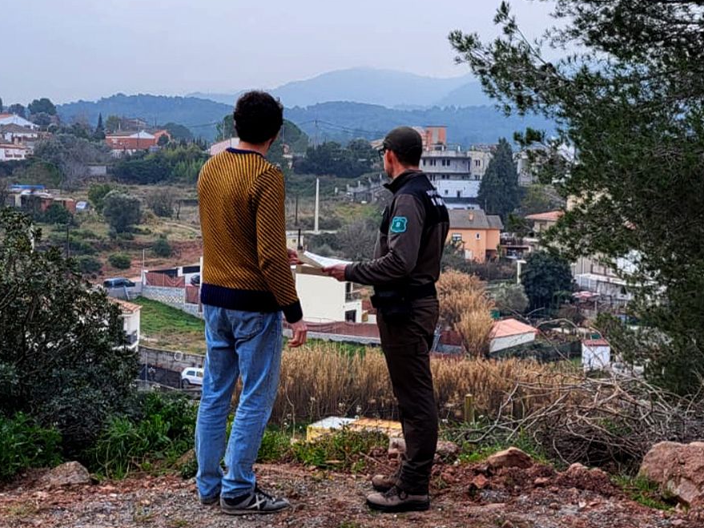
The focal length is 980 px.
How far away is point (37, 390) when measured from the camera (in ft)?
16.5

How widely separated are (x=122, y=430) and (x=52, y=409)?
1.40 ft

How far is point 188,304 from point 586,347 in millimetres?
33413

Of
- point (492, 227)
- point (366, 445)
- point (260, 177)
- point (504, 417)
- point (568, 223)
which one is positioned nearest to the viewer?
point (260, 177)

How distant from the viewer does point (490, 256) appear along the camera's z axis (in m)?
53.9

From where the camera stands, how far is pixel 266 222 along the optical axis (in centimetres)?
347

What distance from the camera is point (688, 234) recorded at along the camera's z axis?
8049 millimetres

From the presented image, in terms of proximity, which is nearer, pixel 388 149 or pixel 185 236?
pixel 388 149

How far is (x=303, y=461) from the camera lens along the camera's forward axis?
15.0 feet

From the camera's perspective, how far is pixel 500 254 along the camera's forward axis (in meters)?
52.7

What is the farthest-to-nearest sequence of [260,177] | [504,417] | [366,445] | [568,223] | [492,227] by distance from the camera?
[492,227] → [568,223] → [504,417] → [366,445] → [260,177]

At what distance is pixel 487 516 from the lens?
3701 mm

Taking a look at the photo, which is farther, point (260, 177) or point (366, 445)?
point (366, 445)

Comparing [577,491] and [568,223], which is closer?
[577,491]

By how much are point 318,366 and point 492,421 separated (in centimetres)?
1576

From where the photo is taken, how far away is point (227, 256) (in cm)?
356

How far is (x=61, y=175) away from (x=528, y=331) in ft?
167

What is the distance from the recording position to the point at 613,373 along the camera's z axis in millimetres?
6099

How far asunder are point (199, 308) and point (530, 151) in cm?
2885

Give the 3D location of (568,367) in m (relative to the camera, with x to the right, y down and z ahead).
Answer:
(1.44, 0.69, 6.53)

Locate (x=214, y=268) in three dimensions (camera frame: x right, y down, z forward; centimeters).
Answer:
(-51, 2, 361)

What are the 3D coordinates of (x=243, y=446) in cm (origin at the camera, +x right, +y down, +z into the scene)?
(-40, 68, 360)

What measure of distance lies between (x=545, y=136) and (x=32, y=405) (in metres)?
5.78
